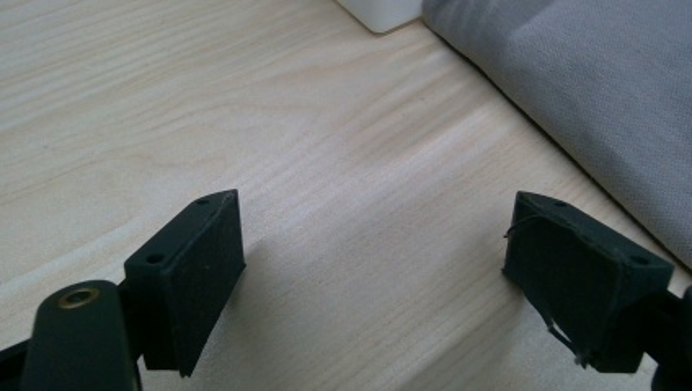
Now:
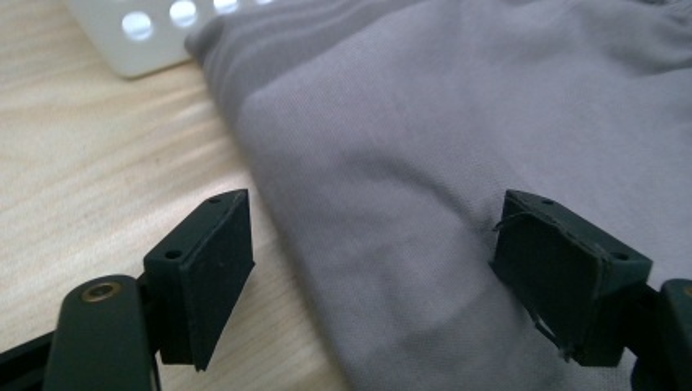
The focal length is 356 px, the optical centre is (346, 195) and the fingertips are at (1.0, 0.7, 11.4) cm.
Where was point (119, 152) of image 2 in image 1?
[388, 95]
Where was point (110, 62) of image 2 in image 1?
[365, 22]
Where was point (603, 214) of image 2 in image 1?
out of view
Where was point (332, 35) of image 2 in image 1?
out of view
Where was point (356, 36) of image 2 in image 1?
out of view
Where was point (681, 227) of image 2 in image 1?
out of view
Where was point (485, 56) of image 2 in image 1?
out of view
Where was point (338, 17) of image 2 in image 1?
out of view
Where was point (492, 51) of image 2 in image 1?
out of view
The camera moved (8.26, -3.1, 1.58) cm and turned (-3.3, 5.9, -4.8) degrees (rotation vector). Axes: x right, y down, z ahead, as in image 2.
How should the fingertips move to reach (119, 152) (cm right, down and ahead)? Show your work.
Match in image 1: (388, 95)
Lens distortion: small
Corrected for the turn = (388, 95) rotated by (3.3, -5.9, 4.8) degrees = (361, 76)
Shift in x = 361 − 119 = 242 px
Pixels from centre = 361 − 346 = 15 px
Depth = (focal length × move right − pixels from centre × move ahead) / shift = (356 × 8.26 − 15 × 1.58) / 242 = (2940.56 − 23.7) / 242 = 2916.86 / 242 = 12.1 cm
Right of the camera = (x − centre x) × depth / focal length = (119 − 346) × 12.1 / 356 = -7.7 cm
Down from the camera = (y − centre y) × depth / focal length = (152 − 195) × 12.1 / 356 = -1.5 cm
From the fingertips = (right, down, depth) − fingertips = (-7.7, -1.5, 12.1) − (1.0, 0.7, 11.4) = (-8.7, -2.2, 0.7) cm
Is that point where the fingertips would close? no
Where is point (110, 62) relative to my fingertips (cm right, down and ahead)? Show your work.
Match in image 1: (365, 22)
Lens distortion: small
Corrected for the turn = (365, 22) rotated by (3.3, -5.9, 4.8) degrees = (344, -3)
Shift in x = 344 − 110 = 234 px
Pixels from centre = 344 − 346 = -2 px
Depth = (focal length × move right − pixels from centre × move ahead) / shift = (356 × 8.26 − (-2) × 1.58) / 234 = (2940.56 − (-3.16)) / 234 = 2943.72 / 234 = 12.6 cm
Right of the camera ≈ -8.5 cm
Down from the camera ≈ -4.8 cm
From the fingertips = (right, down, depth) − fingertips = (-8.5, -4.8, 12.6) − (1.0, 0.7, 11.4) = (-9.5, -5.5, 1.2) cm
Is that point where the fingertips would close? no
